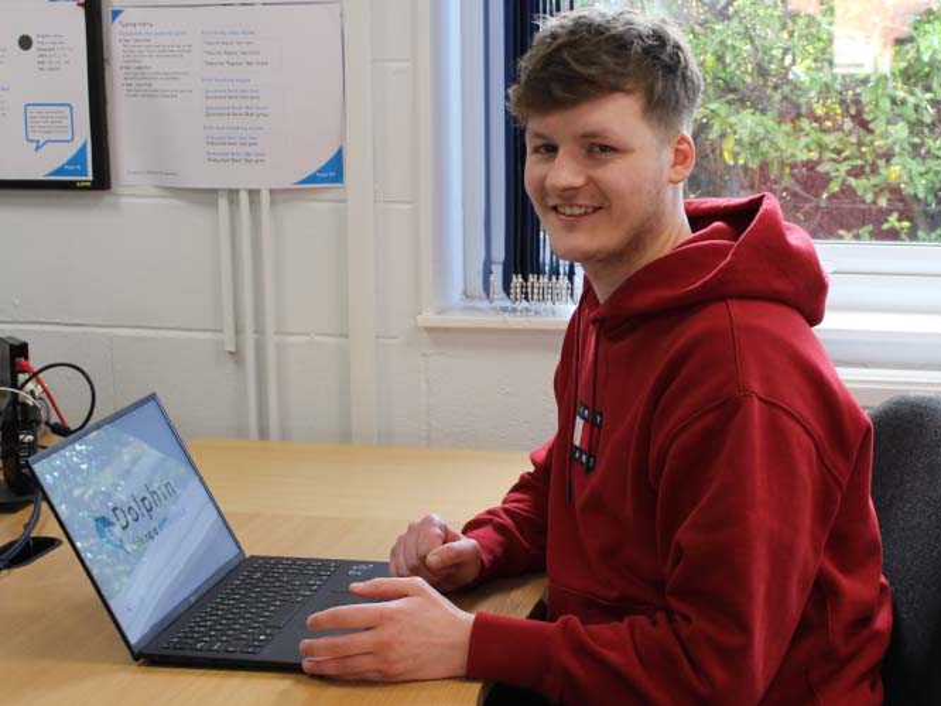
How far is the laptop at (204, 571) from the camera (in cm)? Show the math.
Opposite edges: (29, 463), (301, 665)
Real size ~ 36.1 cm
Apparent size = sqrt((301 - 29)**2 + (665 - 463)**2) = 339 px
Focal length ~ 1210 px
Distance from the camera = focal length * real size / apparent size = 1210 * 36.1 / 339 = 128.9 cm
